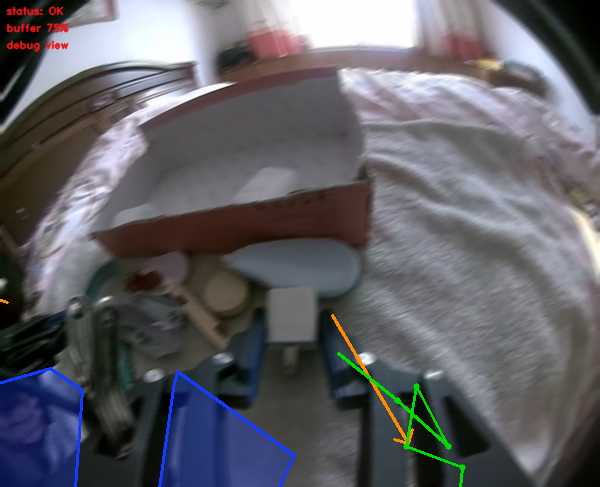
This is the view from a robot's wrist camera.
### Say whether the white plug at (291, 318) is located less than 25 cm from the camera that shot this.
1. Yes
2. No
1. Yes

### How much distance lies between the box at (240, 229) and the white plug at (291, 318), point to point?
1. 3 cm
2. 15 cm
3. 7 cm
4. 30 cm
3. 7 cm

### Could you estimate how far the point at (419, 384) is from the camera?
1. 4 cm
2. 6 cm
2. 6 cm

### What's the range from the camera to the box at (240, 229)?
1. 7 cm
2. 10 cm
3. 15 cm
3. 15 cm

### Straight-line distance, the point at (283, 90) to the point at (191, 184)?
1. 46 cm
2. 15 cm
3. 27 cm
2. 15 cm

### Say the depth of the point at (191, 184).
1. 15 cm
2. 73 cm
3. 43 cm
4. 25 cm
4. 25 cm

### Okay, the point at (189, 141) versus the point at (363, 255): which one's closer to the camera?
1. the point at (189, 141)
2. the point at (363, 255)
2. the point at (363, 255)

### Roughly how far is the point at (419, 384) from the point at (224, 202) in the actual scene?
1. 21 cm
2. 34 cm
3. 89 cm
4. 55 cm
1. 21 cm

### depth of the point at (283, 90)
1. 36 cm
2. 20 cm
2. 20 cm

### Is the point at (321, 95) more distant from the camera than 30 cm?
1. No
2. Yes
1. No

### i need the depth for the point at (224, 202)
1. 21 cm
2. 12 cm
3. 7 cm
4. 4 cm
1. 21 cm

